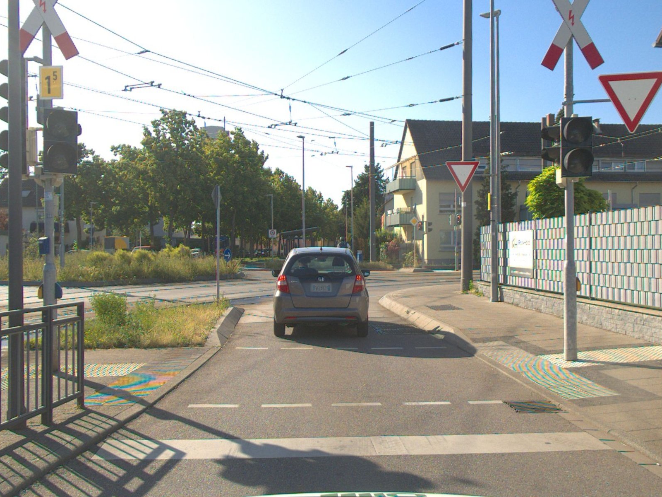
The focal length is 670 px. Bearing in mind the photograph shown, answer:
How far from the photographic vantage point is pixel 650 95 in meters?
8.49

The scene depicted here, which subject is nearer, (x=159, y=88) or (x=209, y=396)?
(x=209, y=396)

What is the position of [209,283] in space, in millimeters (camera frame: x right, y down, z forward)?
(-5051, 1363, 27823)

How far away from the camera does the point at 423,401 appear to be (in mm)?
6906

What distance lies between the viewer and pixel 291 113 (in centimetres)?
2377

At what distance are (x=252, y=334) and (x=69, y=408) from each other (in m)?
5.75

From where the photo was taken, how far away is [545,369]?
8318 mm

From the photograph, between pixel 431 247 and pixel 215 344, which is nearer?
pixel 215 344

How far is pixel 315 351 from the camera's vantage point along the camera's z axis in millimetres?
10305

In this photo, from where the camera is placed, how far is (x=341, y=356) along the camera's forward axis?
9640 millimetres

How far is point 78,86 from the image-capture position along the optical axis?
833 cm

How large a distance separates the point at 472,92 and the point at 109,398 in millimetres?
15200

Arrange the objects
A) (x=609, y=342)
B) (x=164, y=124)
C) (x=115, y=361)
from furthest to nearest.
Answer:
1. (x=164, y=124)
2. (x=609, y=342)
3. (x=115, y=361)

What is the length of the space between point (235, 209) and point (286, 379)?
202 ft

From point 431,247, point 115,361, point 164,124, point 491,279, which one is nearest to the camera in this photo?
point 115,361

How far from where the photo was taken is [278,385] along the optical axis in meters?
7.64

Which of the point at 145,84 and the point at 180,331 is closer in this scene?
the point at 180,331

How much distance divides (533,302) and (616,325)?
357 cm

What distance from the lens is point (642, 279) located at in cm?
1011

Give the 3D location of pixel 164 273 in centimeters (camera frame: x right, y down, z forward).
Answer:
(-694, 100, 2795)

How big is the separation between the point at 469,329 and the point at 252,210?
6618 cm

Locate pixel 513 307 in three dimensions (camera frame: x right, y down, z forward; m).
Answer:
(4.08, 1.25, 14.92)

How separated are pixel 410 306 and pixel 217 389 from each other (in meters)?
9.41
